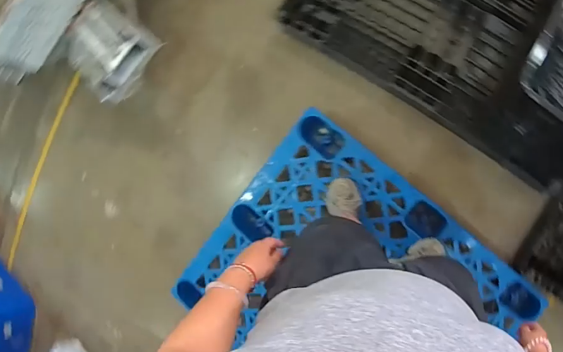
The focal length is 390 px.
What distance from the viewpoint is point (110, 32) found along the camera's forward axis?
1.402 m

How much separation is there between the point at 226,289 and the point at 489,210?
107.4 cm

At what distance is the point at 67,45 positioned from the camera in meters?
1.462

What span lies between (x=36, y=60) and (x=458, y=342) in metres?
1.842

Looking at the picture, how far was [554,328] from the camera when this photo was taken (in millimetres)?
1161

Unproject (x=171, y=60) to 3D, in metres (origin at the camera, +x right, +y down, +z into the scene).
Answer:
(-0.520, -0.536, 1.719)

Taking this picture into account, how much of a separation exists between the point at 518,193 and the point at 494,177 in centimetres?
10.7

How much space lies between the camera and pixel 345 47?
4.574 feet

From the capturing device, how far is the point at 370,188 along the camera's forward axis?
1.358m

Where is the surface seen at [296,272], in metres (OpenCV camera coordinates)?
(0.022, 0.141, 0.562)

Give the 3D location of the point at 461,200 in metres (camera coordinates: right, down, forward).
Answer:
(0.651, 0.095, 1.310)

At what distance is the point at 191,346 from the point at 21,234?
8.035 ft

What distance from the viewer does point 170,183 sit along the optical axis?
185.6 centimetres

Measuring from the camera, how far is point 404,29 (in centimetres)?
132.0

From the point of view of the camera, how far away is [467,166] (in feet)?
4.228

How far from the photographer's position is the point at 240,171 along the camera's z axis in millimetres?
1721
